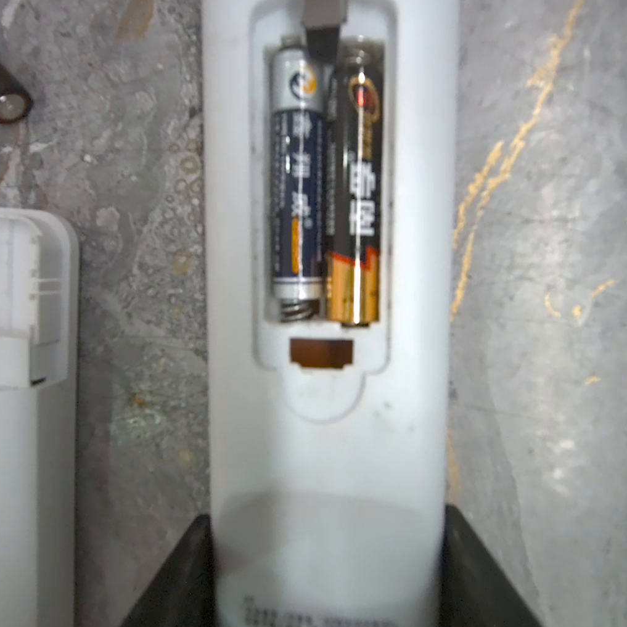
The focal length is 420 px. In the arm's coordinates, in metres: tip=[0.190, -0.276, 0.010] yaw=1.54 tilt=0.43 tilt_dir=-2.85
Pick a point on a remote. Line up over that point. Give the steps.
Remote: at (329, 429)
Spot straight below the gripper: (319, 538)
Offset right in the image ~ 0.004 m
Offset up in the image ~ 0.029 m
Image right, in the arm's axes = (cos(yaw), sin(yaw)) = (cos(1.54), sin(1.54)) = (0.031, 1.000)
Image up, in the arm's axes = (-sin(yaw), cos(yaw)) = (-1.000, 0.031)
Move = offset right * image right + offset up * image up = 0.004 * (0.031, 1.000) + 0.029 * (-1.000, 0.031) = (-0.029, 0.005) m
Target = tip + move = (0.190, -0.276) + (-0.029, 0.005) = (0.161, -0.271) m
Length of the move = sqrt((-0.029)**2 + 0.005**2) = 0.029 m
Lined up to begin with (within 0.02 m)? 0.029 >= 0.02, so no
